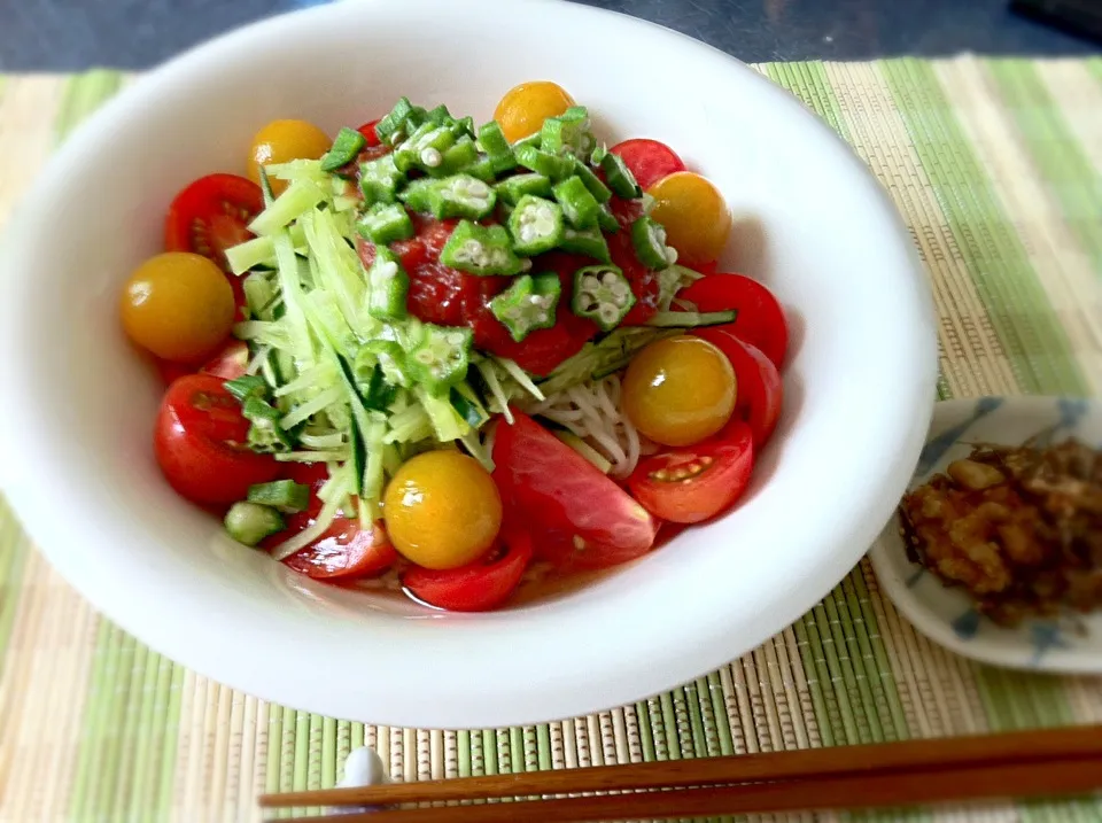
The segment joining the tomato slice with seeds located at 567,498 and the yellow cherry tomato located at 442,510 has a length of three centimetres.
